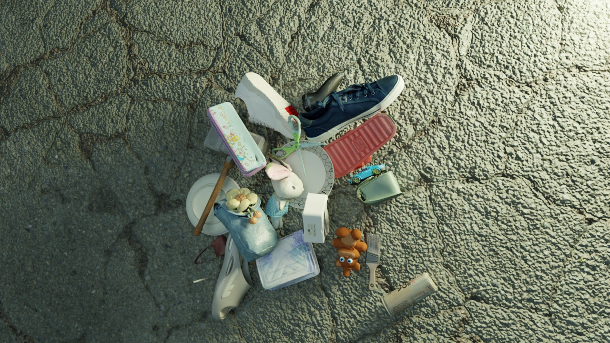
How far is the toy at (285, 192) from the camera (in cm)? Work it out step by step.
Edges: (278, 158), (278, 229)
True size across the line of sight ≈ 19.0 cm
Size in pixels = 229 - 158 = 71 px
Focal length ≈ 440 px
Distance from the camera = focal length · true size / size in pixels = 440 · 19.0 / 71 = 117.7 cm
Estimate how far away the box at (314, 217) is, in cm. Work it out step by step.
Edges: (314, 193), (316, 243)
True size across the line of sight ≈ 13.1 cm
Size in pixels = √((316 - 314)² + (243 - 193)²) = 50 px
Distance from the camera = focal length · true size / size in pixels = 440 · 13.1 / 50 = 115.3 cm
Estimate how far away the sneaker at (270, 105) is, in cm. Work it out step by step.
Edges: (237, 85), (292, 137)
True size across the line of sight ≈ 21.5 cm
Size in pixels = √((292 - 237)² + (137 - 85)²) = 76 px
Distance from the camera = focal length · true size / size in pixels = 440 · 21.5 / 76 = 124.5 cm
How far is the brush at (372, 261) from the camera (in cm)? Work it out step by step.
Edges: (373, 233), (372, 290)
True size across the line of sight ≈ 15.0 cm
Size in pixels = √((373 - 372)² + (290 - 233)²) = 57 px
Distance from the camera = focal length · true size / size in pixels = 440 · 15.0 / 57 = 115.8 cm
